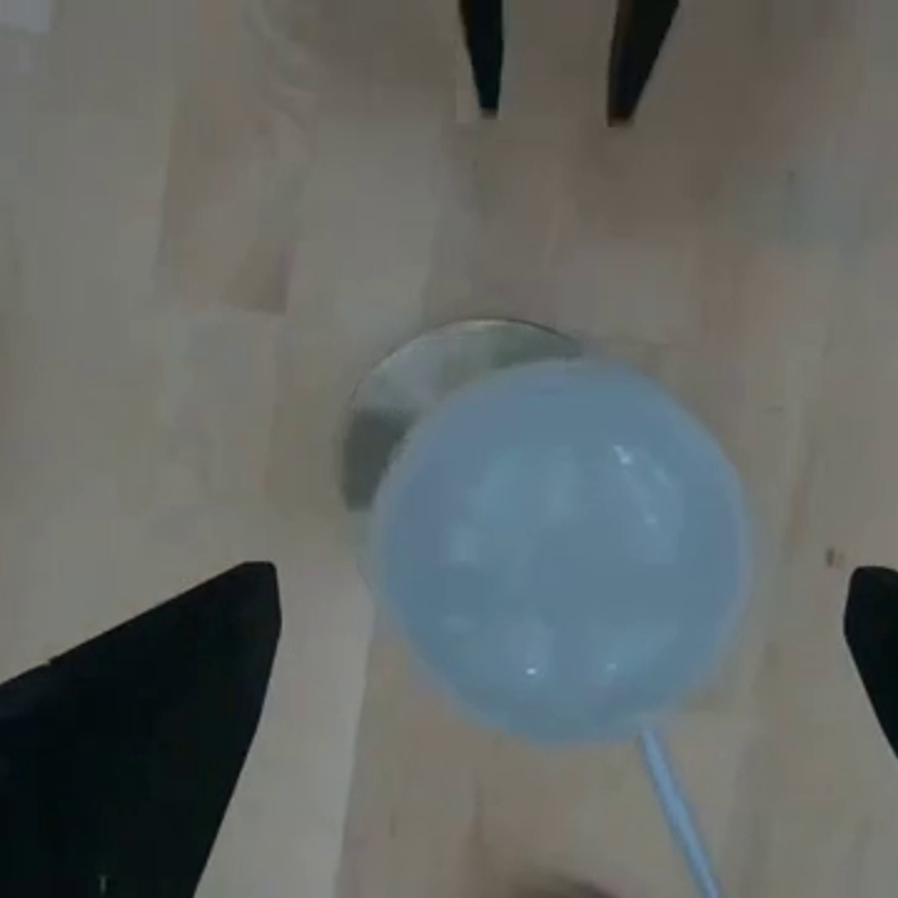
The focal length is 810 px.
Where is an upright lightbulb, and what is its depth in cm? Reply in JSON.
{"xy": [557, 550], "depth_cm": 12.2}
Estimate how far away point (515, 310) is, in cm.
25.9
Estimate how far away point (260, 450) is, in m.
0.264
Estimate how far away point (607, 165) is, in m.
0.254
